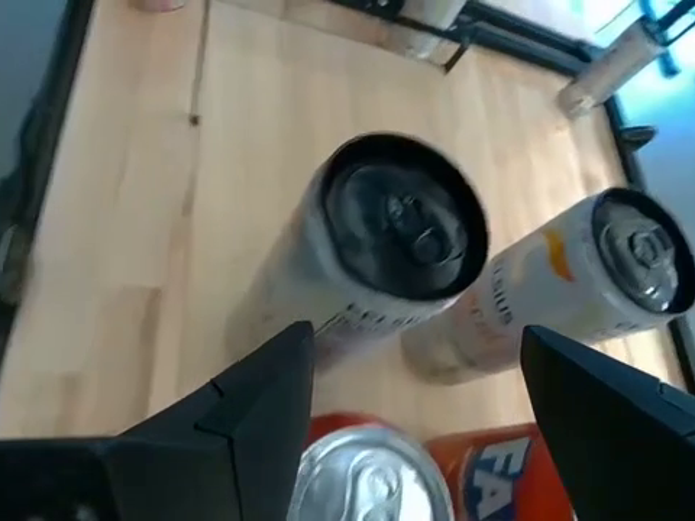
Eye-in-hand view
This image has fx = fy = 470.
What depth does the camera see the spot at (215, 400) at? Around 7.0 cm.
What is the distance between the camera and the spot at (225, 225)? Around 28.2 cm.
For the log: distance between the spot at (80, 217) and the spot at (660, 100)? Around 323.0 cm.
